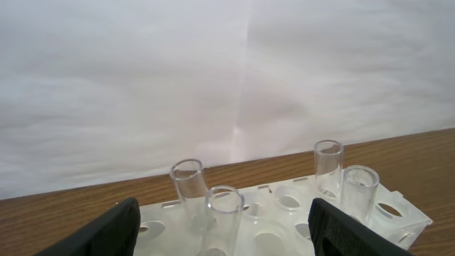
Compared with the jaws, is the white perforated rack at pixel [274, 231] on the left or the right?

right

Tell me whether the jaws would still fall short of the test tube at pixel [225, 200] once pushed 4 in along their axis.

no

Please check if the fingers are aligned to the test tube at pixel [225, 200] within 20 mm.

no

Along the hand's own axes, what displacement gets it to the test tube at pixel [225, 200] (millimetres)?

left by 1 mm / down by 34 mm / forward by 43 mm

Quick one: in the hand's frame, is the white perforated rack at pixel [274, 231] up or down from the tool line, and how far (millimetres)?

down by 42 mm

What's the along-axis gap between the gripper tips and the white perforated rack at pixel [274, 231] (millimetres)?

27 mm

